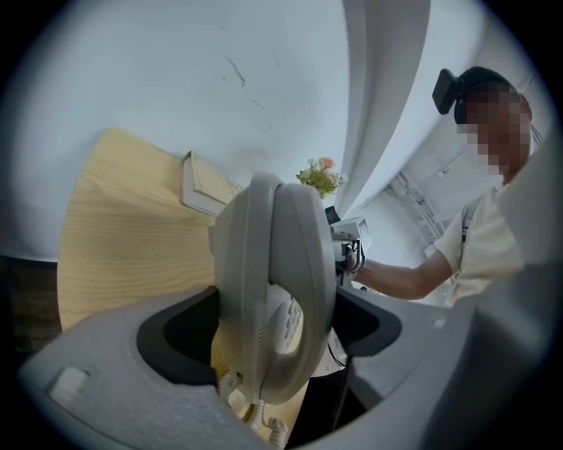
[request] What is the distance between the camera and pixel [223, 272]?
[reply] roughly 91 millimeters
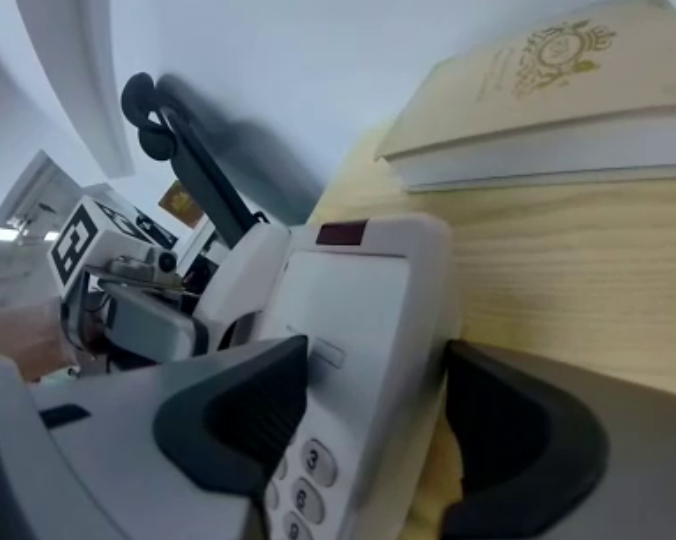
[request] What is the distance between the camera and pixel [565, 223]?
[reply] roughly 109 millimeters
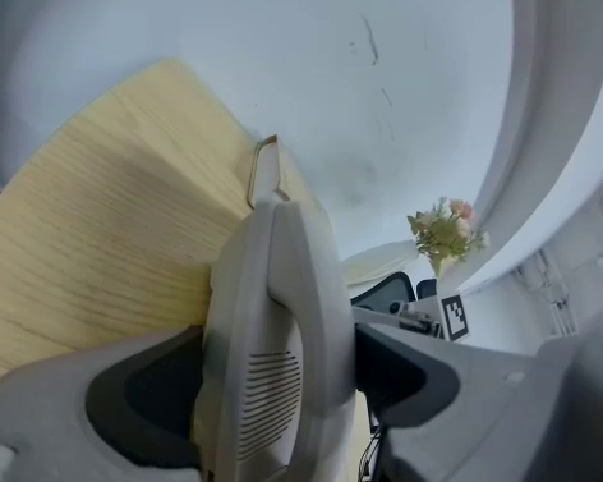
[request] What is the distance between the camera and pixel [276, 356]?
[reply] roughly 91 millimeters
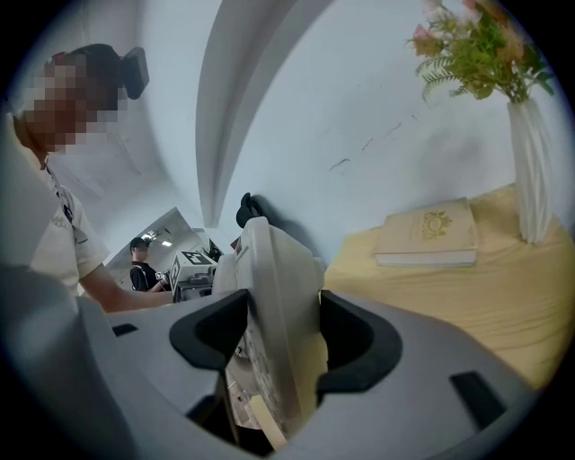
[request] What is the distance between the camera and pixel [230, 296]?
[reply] roughly 74 millimeters
